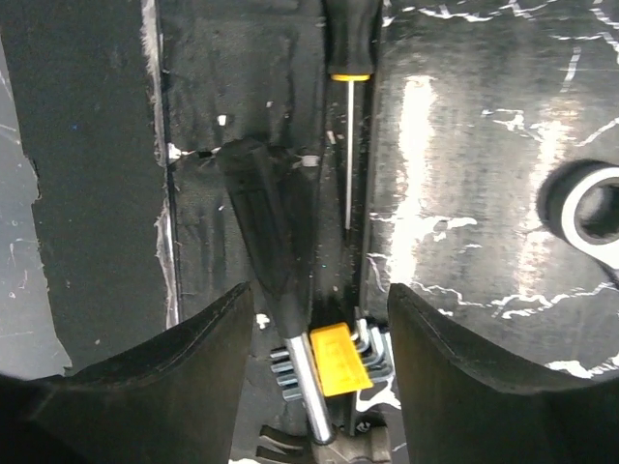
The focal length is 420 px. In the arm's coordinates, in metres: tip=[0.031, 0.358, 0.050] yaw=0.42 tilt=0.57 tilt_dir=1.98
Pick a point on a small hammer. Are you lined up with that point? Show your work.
Small hammer: at (270, 227)
Spot straight below the gripper: (318, 256)
Gap right in the picture ~ -0.018 m
Gap up in the picture ~ 0.021 m
Picture right, in the arm's axes = (cos(yaw), sin(yaw)) = (cos(0.42), sin(0.42)) = (0.913, 0.408)
Picture up, in the arm's axes = (-sin(yaw), cos(yaw)) = (-0.408, 0.913)
Move = gap right * picture right + gap up * picture up = -0.018 * (0.913, 0.408) + 0.021 * (-0.408, 0.913) = (-0.025, 0.012) m
New position = tip + move = (0.031, 0.358) + (-0.025, 0.012) = (0.006, 0.370) m
Distance to move = sqrt((-0.025)**2 + 0.012**2) = 0.028 m
Lined up (within 0.02 m)? 0.028 >= 0.02, so no
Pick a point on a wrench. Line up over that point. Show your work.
Wrench: at (612, 220)
Spot straight below the gripper: (318, 256)
Gap right in the picture ~ 0.123 m
Gap up in the picture ~ 0.017 m
Picture right, in the arm's axes = (cos(yaw), sin(yaw)) = (cos(0.42), sin(0.42)) = (0.913, 0.408)
Picture up, in the arm's axes = (-sin(yaw), cos(yaw)) = (-0.408, 0.913)
Move = gap right * picture right + gap up * picture up = 0.123 * (0.913, 0.408) + 0.017 * (-0.408, 0.913) = (0.105, 0.066) m
New position = tip + move = (0.031, 0.358) + (0.105, 0.066) = (0.136, 0.424) m
Distance to move = sqrt(0.105**2 + 0.066**2) = 0.124 m
Lined up to begin with (within 0.02 m)? 0.124 >= 0.02, so no
